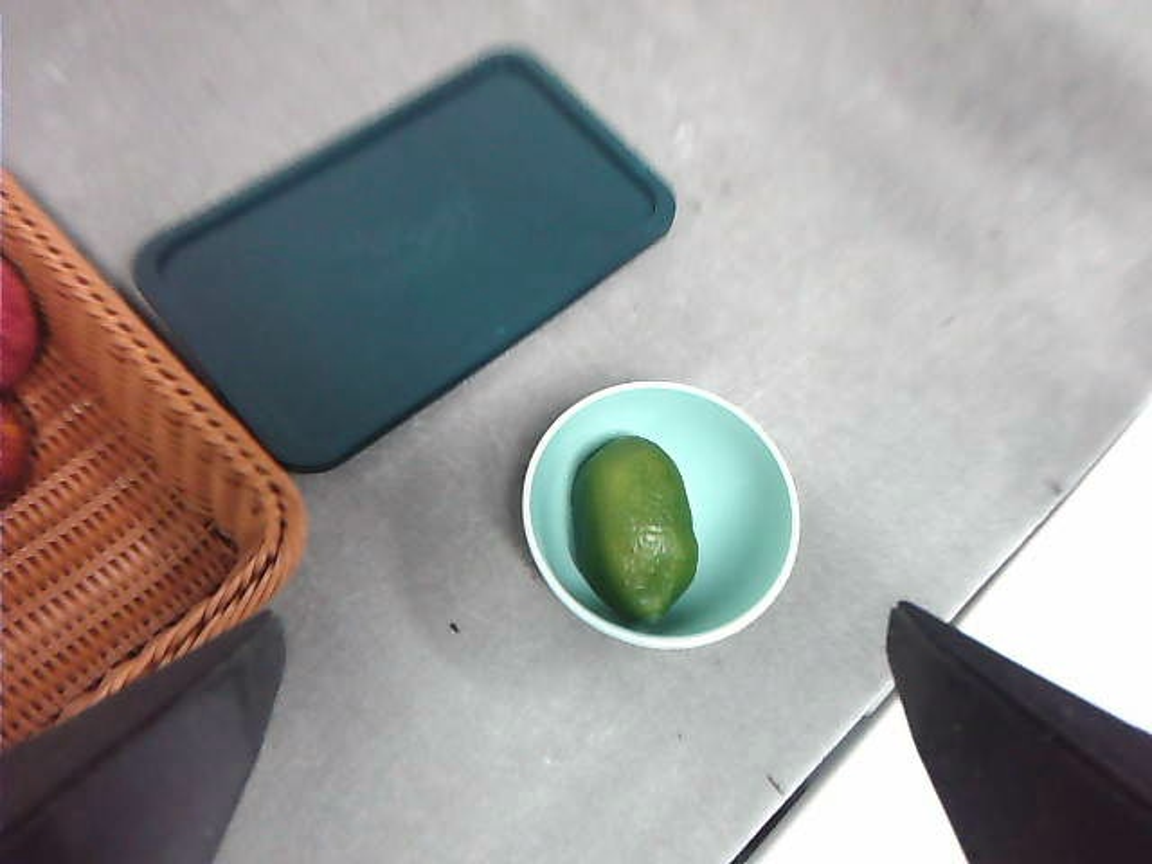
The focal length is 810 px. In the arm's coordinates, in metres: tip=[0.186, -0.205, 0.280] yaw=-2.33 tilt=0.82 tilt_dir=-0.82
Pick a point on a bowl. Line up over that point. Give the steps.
Bowl: pixel (742, 470)
Going straight down, the gripper lands at: (554, 764)
Gap right in the image ≈ 0.085 m
Gap up in the image ≈ 0.124 m
Image right, in the arm's axes = (cos(yaw), sin(yaw)) = (cos(-2.33), sin(-2.33)) = (-0.688, -0.725)
Image up, in the arm's axes = (-sin(yaw), cos(yaw)) = (0.725, -0.688)
Move = gap right · image right + gap up · image up = 0.085 · (-0.688, -0.725) + 0.124 · (0.725, -0.688) = (0.031, -0.147) m
Target = tip + move = (0.186, -0.205) + (0.031, -0.147) = (0.217, -0.352) m
Distance to move = √(0.031² + (-0.147)²) = 0.150 m
Already lined up (within 0.02 m)? 0.150 ≥ 0.02, so no
